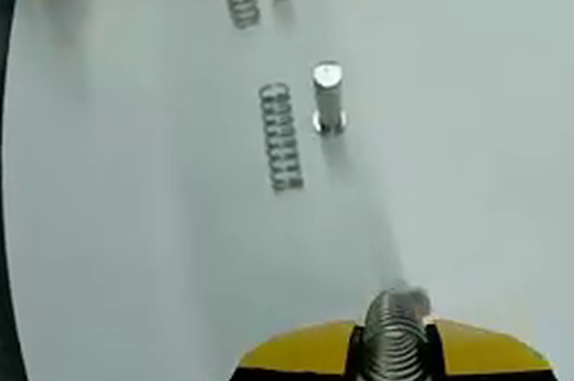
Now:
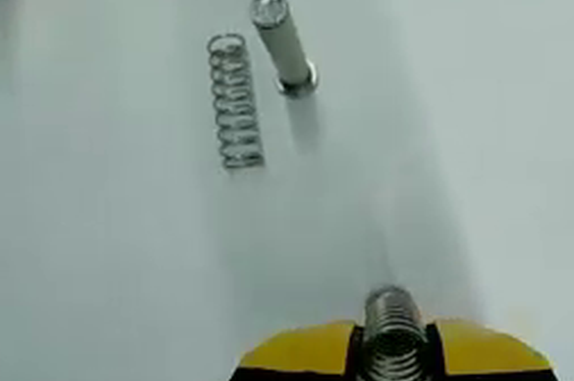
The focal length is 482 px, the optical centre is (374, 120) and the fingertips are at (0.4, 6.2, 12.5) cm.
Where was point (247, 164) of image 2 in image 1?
[290, 187]
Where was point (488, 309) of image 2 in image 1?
[485, 316]
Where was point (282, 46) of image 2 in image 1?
[328, 100]
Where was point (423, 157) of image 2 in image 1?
[433, 188]
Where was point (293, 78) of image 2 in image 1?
[329, 122]
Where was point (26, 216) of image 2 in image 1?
[86, 221]
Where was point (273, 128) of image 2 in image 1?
[310, 160]
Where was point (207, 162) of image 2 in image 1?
[255, 185]
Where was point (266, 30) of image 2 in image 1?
[323, 90]
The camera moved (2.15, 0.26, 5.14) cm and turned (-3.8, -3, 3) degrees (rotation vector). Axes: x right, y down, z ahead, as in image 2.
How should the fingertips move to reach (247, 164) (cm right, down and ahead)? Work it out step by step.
In image 1: (290, 187)
Lens distortion: small
Corrected for the turn = (290, 187) rotated by (3.8, 3, -3) degrees = (319, 158)
Disparity in x = 319 − 247 = 72 px
Pixels from centre = 319 − 374 = -55 px
Depth = (focal length × move right − pixels from centre × move ahead) / disparity = (482 × 2.15 − (-55) × 5.14) / 72 = (1036.3 − (-282.7)) / 72 = 1319 / 72 = 18.3 cm
Right of the camera ≈ -5.0 cm
Down from the camera ≈ 1.7 cm
Offset = (right, down, depth) − fingertips = (-5.0, 1.7, 18.3) − (0.4, 6.2, 12.5) = (-5.4, -4.5, 5.8) cm
Would closing now pinch that exact spot? no
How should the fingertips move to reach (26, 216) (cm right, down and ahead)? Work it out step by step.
In image 1: (86, 221)
Lens distortion: too large to triangulate
Depth ≈ 17.0 cm
Right of the camera ≈ -15.5 cm
Down from the camera ≈ 4.3 cm
Offset = (right, down, depth) − fingertips = (-15.5, 4.3, 17.0) − (0.4, 6.2, 12.5) = (-15.9, -1.9, 4.5) cm
Would closing now pinch that exact spot? no
